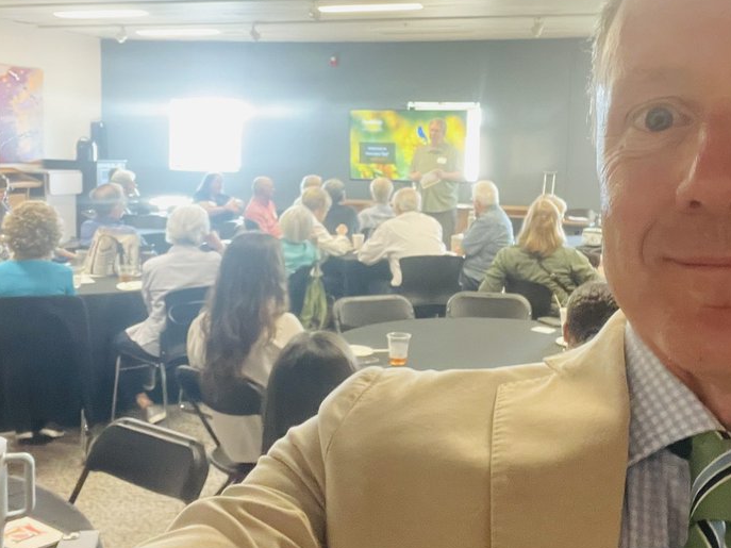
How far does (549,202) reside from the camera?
4.58 m

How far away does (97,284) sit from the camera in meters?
5.23

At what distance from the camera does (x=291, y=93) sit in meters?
12.5

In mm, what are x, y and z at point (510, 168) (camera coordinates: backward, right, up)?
(-11579, 2232, 1628)

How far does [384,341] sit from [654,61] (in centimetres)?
292

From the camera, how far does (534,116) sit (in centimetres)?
1136

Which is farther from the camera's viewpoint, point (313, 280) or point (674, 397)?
point (313, 280)

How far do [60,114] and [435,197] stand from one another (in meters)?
6.32

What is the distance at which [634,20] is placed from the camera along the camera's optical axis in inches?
29.4

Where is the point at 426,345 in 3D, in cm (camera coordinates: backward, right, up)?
(-347, 28, -32)

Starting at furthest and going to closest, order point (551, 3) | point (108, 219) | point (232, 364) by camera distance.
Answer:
point (551, 3) → point (108, 219) → point (232, 364)

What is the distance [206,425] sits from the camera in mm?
3477

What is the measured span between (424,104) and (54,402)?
28.5 ft

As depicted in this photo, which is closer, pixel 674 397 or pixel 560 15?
pixel 674 397

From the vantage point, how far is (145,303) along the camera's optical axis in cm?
485

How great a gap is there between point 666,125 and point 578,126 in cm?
1087

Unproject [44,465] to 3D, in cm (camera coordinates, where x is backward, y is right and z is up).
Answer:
(-423, -172, -102)

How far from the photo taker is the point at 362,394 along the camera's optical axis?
33.9 inches

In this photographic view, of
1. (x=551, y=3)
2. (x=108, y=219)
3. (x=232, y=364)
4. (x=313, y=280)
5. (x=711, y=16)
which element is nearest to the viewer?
(x=711, y=16)

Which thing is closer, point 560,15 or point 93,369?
point 93,369

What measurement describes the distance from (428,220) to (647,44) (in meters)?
5.29

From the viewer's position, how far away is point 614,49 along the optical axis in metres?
0.79

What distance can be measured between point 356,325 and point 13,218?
2.03 metres
